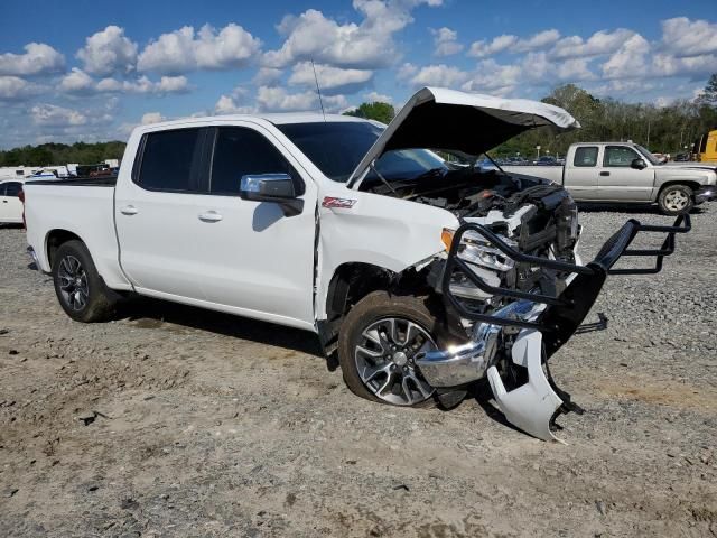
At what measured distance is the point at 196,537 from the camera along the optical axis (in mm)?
2914

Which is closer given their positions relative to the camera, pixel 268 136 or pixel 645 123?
pixel 268 136

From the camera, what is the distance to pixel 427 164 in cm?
520

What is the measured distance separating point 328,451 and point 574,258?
8.16 ft

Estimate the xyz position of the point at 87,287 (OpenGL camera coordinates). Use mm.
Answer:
(-2736, -187, -6348)

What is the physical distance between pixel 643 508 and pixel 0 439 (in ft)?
12.4

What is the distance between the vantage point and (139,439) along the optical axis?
392 cm

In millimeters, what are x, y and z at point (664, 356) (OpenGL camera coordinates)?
(2407, -691, -4930)

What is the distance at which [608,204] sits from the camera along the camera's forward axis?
16938 millimetres

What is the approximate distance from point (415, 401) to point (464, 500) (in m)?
1.00

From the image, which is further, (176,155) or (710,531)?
(176,155)

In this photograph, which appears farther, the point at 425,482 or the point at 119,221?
the point at 119,221

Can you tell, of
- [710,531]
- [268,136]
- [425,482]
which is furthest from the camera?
[268,136]

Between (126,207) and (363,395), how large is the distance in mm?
2861

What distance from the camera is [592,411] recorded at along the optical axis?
399 centimetres

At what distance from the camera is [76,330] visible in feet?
21.0

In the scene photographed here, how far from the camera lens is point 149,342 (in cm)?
592

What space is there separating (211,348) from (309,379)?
1.31m

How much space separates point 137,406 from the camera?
445 cm

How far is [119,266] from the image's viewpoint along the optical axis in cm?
579

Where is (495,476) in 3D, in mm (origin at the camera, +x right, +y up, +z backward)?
(722, -1094, -3303)

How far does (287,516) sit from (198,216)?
2676 millimetres

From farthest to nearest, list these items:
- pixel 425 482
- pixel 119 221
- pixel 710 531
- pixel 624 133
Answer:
1. pixel 624 133
2. pixel 119 221
3. pixel 425 482
4. pixel 710 531
